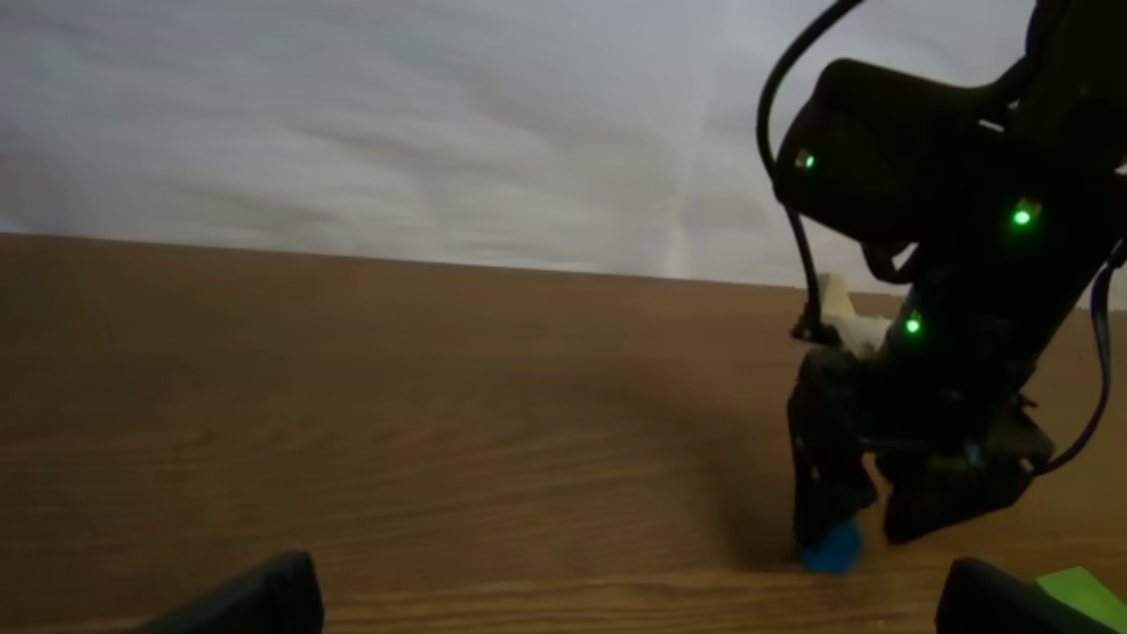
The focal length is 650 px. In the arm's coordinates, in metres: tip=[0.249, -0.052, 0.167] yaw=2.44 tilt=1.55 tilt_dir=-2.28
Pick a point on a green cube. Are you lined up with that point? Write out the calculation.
Green cube: pixel (1070, 585)
Where the gripper would land if it went straight down: below the image
Gap right in the image ≈ 0.284 m
Gap up in the image ≈ 0.216 m
Image right, in the arm's axes = (cos(yaw), sin(yaw)) = (cos(2.44), sin(2.44)) = (-0.764, 0.645)
Image up, in the arm's axes = (-sin(yaw), cos(yaw)) = (-0.645, -0.764)
Move = gap right × image right + gap up × image up = 0.284 × (-0.764, 0.645) + 0.216 × (-0.645, -0.764) = (-0.356, 0.018) m
New position = tip + move = (0.249, -0.052) + (-0.356, 0.018) = (-0.107, -0.034) m
Length of the move = √((-0.356)² + 0.018²) = 0.356 m
Lined up (within 0.02 m)? 0.356 ≥ 0.02, so no
